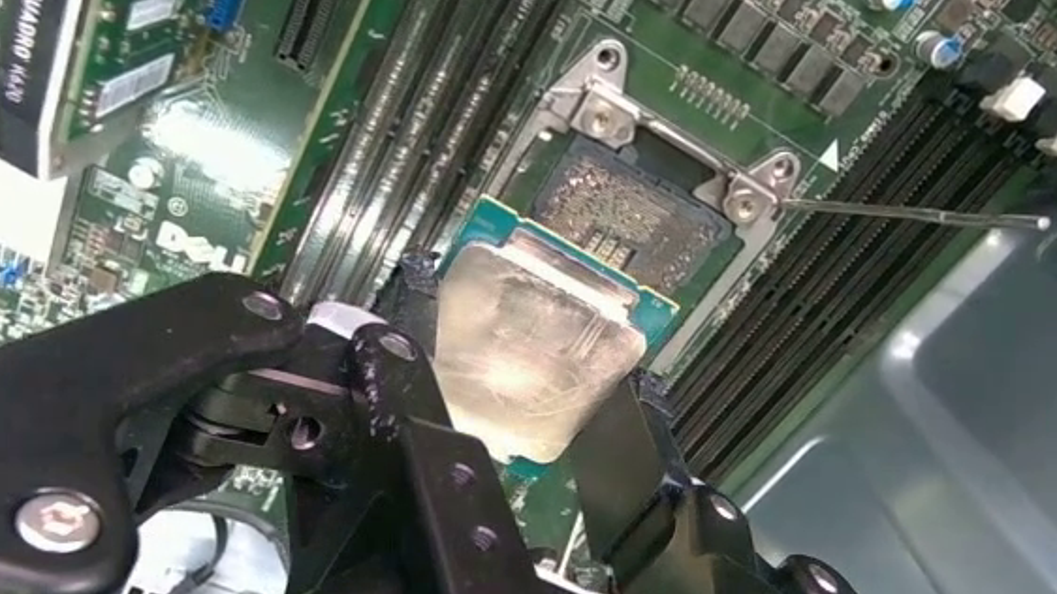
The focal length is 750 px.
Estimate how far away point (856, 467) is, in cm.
21.9
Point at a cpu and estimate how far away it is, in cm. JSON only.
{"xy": [535, 337], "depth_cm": 14.4}
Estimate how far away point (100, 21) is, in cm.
11.6
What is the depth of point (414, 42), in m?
0.178
